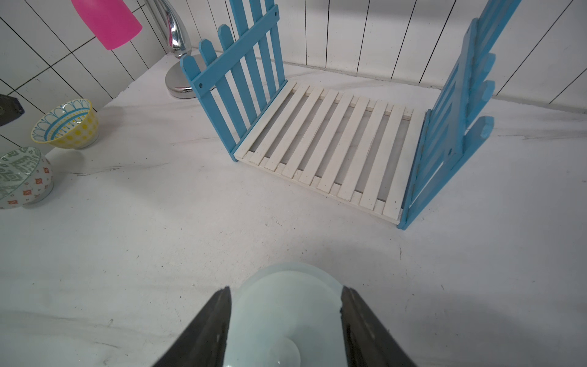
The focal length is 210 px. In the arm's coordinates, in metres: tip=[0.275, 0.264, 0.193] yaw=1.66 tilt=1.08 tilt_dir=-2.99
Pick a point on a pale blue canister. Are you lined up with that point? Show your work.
Pale blue canister: at (286, 305)
Going straight down, the gripper lands at: (296, 313)
Offset right in the picture ≈ -0.008 m
Offset up in the picture ≈ 0.005 m
Picture right, in the arm's axes = (cos(yaw), sin(yaw)) = (cos(1.66), sin(1.66)) = (-0.089, 0.996)
Picture up, in the arm's axes = (-sin(yaw), cos(yaw)) = (-0.996, -0.089)
Move = offset right × picture right + offset up × picture up = -0.008 × (-0.089, 0.996) + 0.005 × (-0.996, -0.089) = (-0.004, -0.008) m
Goal = tip + move = (0.275, 0.264) + (-0.004, -0.008) = (0.271, 0.256) m
Length of the move = √((-0.004)² + (-0.008)²) = 0.009 m
Lined up (within 0.02 m)? 0.009 < 0.02, so yes
